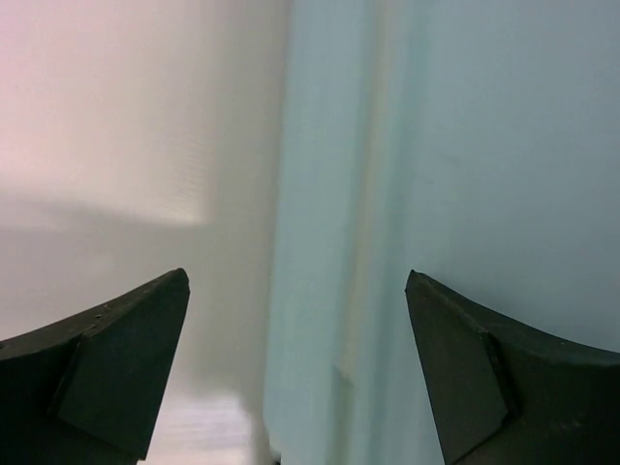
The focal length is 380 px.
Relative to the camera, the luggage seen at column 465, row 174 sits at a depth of 13.4 centimetres.
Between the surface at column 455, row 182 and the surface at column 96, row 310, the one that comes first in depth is the surface at column 96, row 310.
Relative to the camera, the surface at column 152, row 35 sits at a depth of 24.4 centimetres.
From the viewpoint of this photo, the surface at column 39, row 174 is 21.2 centimetres away.
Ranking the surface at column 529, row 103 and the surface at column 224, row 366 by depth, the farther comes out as the surface at column 224, row 366.
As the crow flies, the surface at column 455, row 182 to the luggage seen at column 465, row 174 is 0.5 centimetres.
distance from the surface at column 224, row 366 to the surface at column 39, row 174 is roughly 17.0 centimetres
